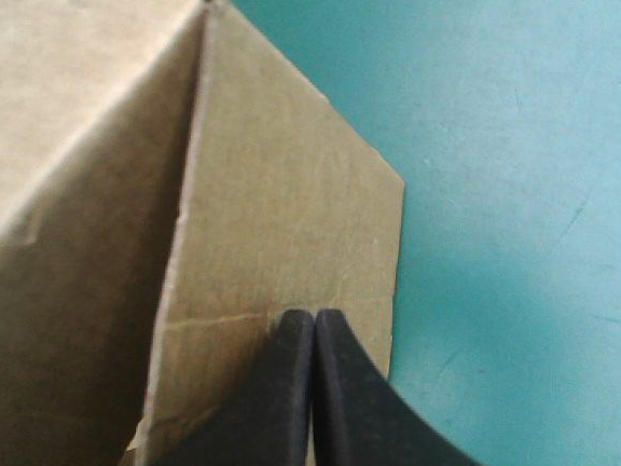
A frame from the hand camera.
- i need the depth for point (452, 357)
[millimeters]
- Roughly 246 millimeters.
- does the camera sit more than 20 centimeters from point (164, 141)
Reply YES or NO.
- NO
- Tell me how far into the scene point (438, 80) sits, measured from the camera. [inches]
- Somewhere near 9.9 inches.
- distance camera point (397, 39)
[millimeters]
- About 256 millimeters.
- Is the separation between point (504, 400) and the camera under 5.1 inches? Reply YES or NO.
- NO
